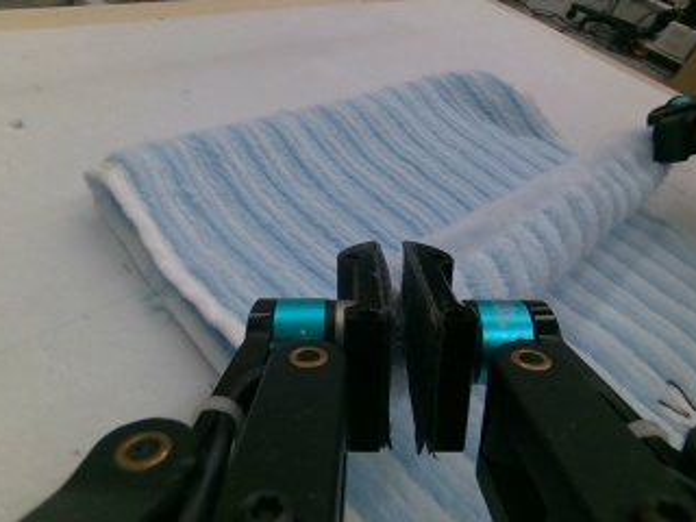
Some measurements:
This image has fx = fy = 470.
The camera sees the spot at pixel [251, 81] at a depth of 28.7 cm.
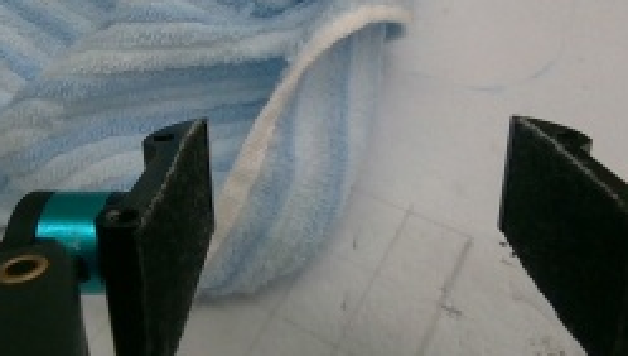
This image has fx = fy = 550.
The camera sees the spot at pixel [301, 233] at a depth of 15.1 cm.
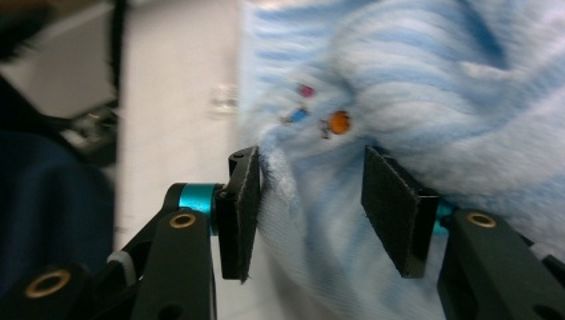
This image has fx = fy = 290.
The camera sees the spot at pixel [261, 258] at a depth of 10.0 cm.
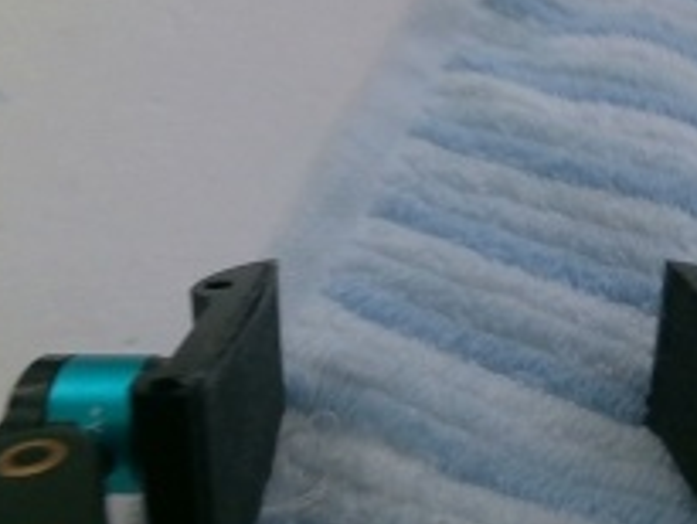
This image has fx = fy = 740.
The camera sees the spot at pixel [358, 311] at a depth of 10.4 cm.
